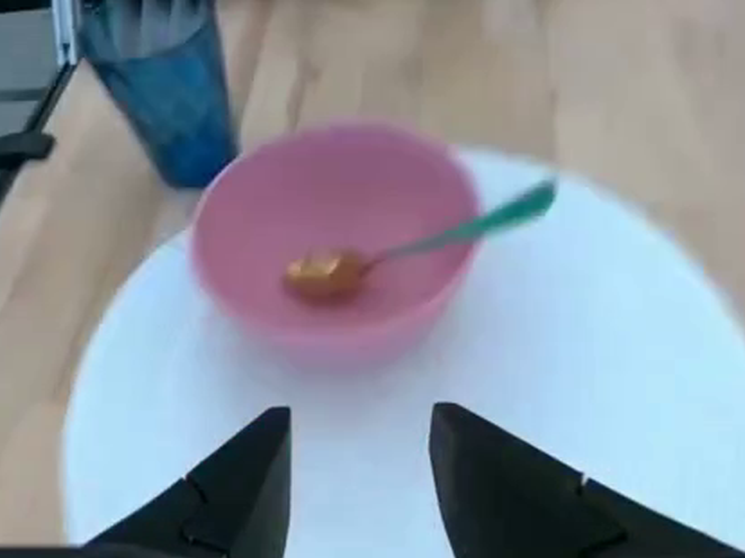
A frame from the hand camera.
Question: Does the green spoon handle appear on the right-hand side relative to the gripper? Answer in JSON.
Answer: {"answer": true}

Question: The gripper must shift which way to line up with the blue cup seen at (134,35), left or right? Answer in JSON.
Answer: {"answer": "left"}

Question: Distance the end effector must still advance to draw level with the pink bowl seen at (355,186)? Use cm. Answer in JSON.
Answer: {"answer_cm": 26.2}

